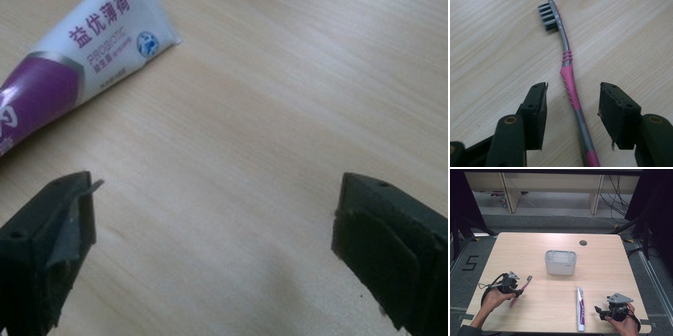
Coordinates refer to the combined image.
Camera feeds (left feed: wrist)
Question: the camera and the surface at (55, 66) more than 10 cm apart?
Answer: Yes.

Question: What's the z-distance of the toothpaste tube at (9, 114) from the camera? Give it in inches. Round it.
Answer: ~4 in.

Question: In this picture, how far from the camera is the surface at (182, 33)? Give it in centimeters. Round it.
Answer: ~19 cm.

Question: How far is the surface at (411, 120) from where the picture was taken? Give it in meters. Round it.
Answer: ~0.18 m.

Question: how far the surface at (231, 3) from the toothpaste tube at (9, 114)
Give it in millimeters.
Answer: ~146 mm.

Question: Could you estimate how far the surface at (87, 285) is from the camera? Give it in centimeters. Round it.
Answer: ~12 cm.

